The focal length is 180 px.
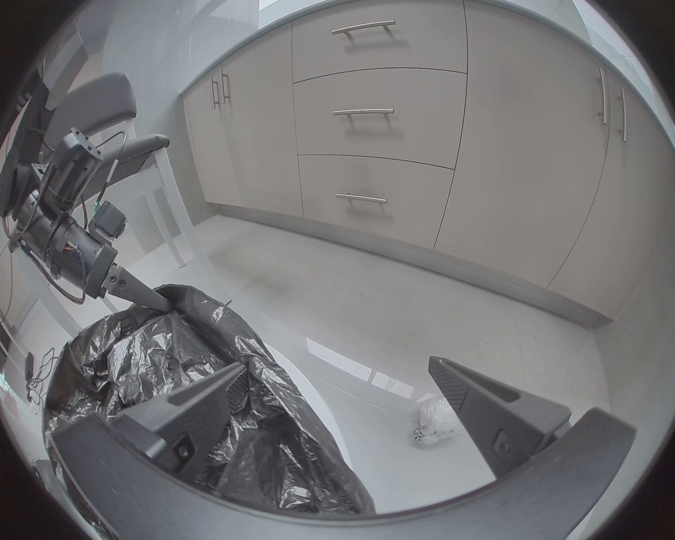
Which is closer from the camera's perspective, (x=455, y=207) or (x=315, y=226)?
(x=455, y=207)

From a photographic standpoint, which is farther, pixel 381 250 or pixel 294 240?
pixel 294 240

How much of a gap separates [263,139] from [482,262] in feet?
2.61

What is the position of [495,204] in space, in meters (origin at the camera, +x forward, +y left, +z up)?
(0.329, -0.368, 0.153)

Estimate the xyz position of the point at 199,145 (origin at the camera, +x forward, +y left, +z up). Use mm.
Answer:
(684, 720, 647)

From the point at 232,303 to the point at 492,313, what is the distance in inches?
30.00

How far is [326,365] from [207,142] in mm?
1060

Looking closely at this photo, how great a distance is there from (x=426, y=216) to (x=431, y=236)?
60 mm

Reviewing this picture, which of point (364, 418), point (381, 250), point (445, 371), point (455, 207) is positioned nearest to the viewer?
point (445, 371)

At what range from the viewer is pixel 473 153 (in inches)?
11.64

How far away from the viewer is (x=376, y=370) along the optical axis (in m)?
0.34

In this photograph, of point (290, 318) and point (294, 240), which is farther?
point (294, 240)

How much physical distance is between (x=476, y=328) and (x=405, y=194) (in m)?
0.40

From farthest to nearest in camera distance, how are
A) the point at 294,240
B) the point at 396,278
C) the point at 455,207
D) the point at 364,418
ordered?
the point at 294,240, the point at 396,278, the point at 455,207, the point at 364,418

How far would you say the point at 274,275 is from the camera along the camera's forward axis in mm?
571

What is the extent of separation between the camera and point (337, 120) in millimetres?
393

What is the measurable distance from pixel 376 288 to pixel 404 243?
0.593 ft

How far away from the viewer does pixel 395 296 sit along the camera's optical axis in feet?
1.62

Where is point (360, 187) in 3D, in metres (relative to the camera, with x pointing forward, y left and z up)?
(0.483, -0.063, 0.230)

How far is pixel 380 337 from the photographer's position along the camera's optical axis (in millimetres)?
398

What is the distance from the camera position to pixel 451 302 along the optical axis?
0.47m

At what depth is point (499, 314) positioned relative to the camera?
0.42m

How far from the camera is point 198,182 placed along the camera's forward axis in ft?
2.83
